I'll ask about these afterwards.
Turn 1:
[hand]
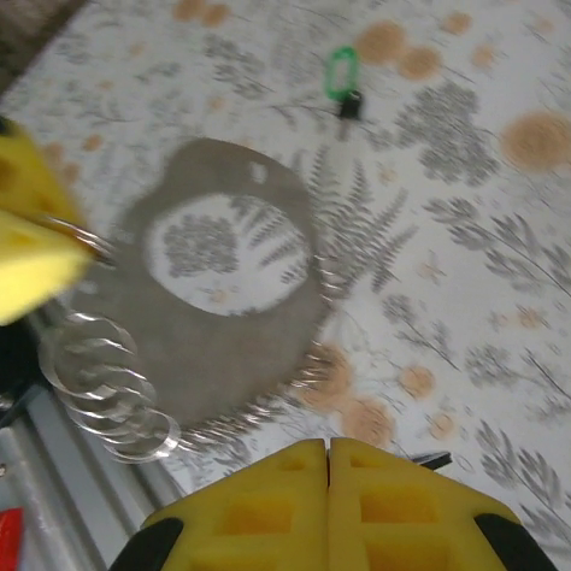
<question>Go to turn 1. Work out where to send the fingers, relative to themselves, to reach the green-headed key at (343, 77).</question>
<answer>To get to the green-headed key at (343, 77): 0.7 inches right, 2.5 inches up and 12.4 inches forward.</answer>
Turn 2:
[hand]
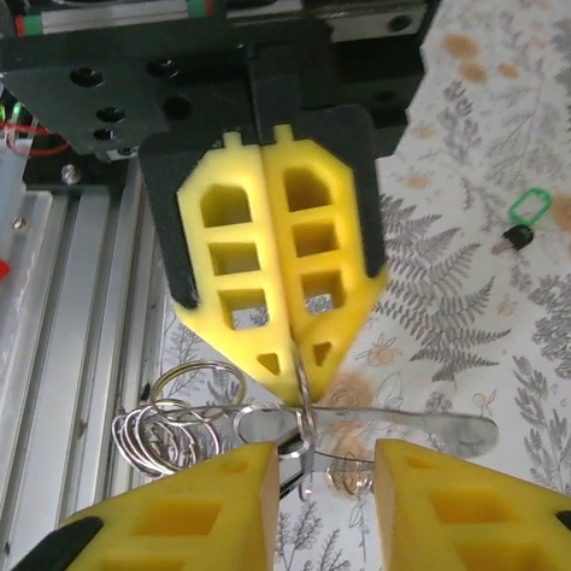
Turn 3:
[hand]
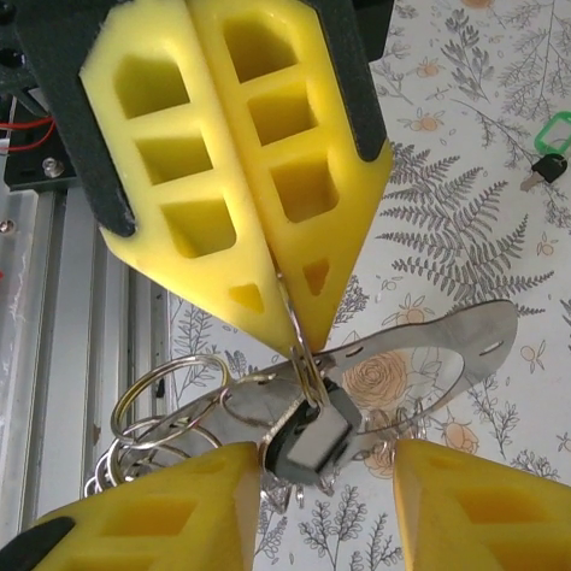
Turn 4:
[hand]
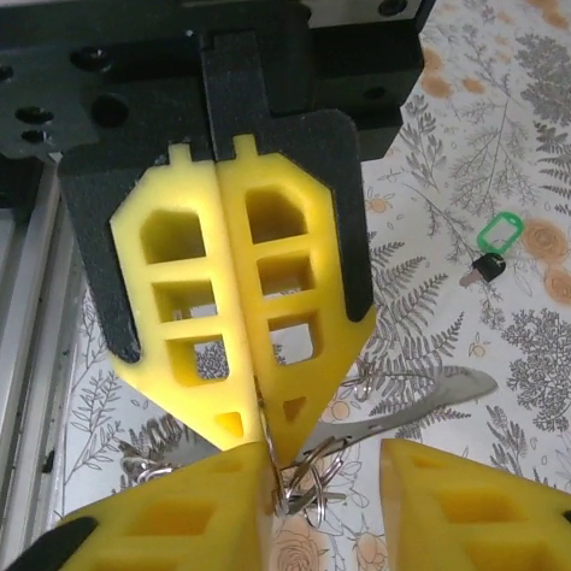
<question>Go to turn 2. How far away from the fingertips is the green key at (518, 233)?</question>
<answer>12.7 inches in a straight line.</answer>
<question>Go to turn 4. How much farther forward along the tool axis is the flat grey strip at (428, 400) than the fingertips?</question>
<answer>Estimated 6.0 inches.</answer>
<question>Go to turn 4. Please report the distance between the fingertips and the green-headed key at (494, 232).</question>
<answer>Estimated at 11.6 inches.</answer>
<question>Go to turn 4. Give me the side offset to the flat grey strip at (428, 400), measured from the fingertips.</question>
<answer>My estimate is 2.5 inches right.</answer>
